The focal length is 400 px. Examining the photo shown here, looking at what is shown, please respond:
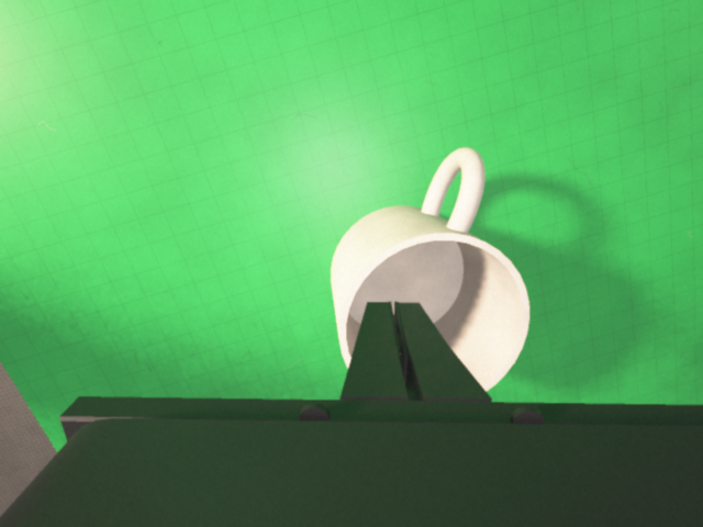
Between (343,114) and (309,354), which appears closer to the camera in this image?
(343,114)

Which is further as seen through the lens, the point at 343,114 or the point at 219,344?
the point at 219,344

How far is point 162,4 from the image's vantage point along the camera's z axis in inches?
7.91

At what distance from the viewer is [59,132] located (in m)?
0.21

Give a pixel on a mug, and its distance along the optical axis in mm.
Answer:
(436, 273), 251 mm

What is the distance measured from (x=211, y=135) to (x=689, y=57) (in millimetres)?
277

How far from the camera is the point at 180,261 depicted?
0.781 ft

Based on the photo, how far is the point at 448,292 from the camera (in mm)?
256

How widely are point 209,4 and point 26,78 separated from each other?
3.95 inches

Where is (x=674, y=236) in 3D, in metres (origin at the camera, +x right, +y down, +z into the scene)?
(0.213, -0.018, 0.264)

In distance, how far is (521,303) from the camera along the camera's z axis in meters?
0.18

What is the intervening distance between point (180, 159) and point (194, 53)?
55mm

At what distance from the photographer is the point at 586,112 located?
0.24 m

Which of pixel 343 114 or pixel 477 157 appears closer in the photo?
pixel 477 157

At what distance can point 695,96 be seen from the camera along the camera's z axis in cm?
23.9

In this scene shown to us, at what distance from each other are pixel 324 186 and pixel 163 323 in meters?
0.13

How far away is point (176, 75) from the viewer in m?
0.21

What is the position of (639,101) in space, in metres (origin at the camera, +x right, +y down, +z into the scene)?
(0.170, -0.096, 0.237)
